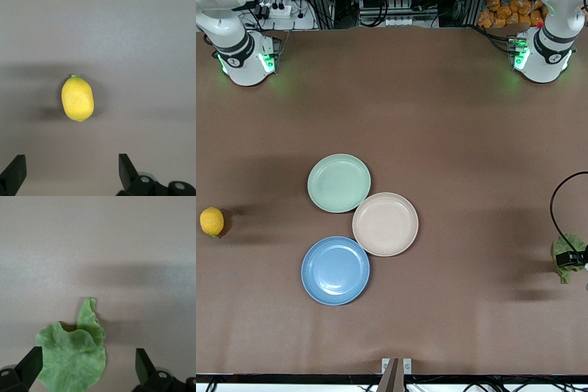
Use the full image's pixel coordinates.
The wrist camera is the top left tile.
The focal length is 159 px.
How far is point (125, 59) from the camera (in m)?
0.32
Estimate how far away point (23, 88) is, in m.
0.34
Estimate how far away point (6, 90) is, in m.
0.34
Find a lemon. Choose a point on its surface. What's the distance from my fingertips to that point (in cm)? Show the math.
Where the fingertips would meet: at (72, 156), depth: about 16.4 cm
Lemon: at (77, 99), depth: about 28.2 cm
Forward = object depth - fingertip depth = 28.2 - 16.4 = 11.8 cm
Right of the fingertips: about 0.2 cm
Down from the fingertips: about -5.9 cm
Straight-line distance = sqrt(forward^2 + right^2 + down^2) = sqrt(11.8^2 + 0.2^2 + (-5.9)^2) = 13.2 cm
